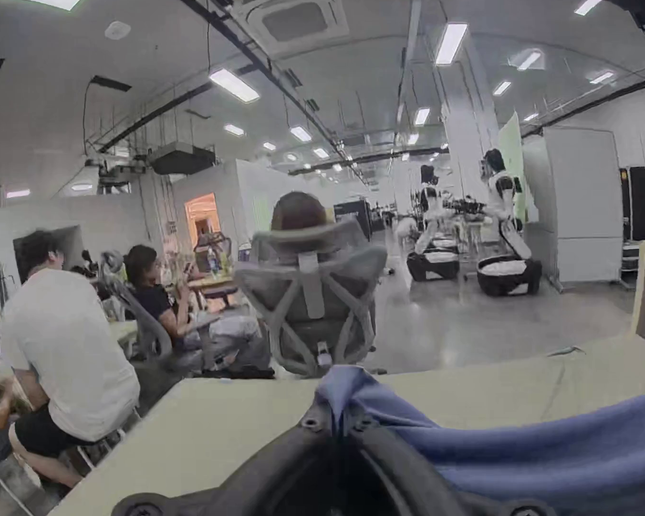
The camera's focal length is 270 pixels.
how far the surface at x=333, y=354 from the surface at x=171, y=324
Answer: 2.9 ft
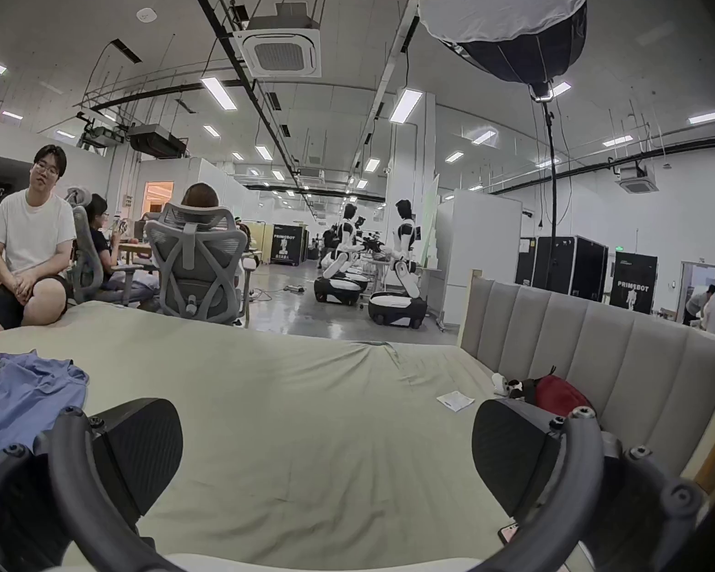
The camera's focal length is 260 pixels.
how far the surface at x=472, y=101 from the surface at x=465, y=257
Answer: 15.7 ft
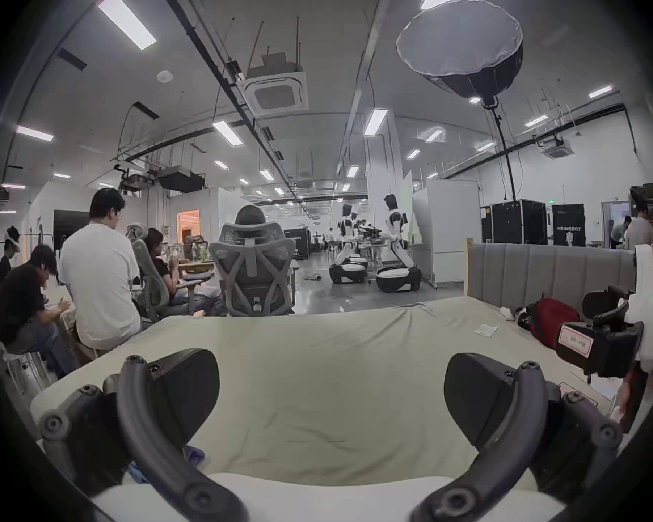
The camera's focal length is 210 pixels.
how far the surface at x=468, y=140 from the surface at x=161, y=258
Answer: 30.8 ft
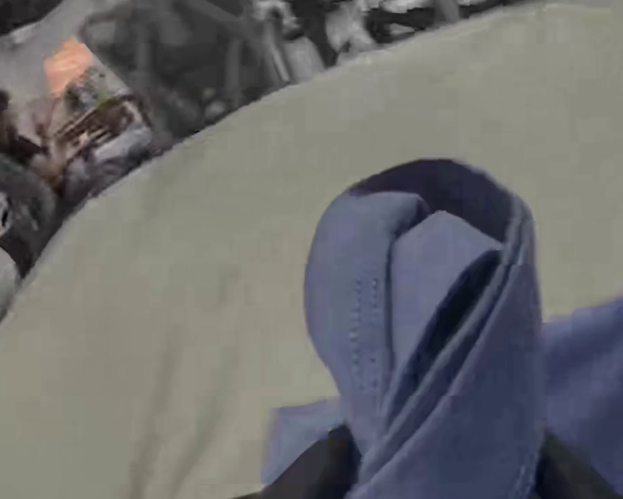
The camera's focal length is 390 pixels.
how far the surface at x=370, y=89 from the surface at x=572, y=244
Answer: 1.7 ft
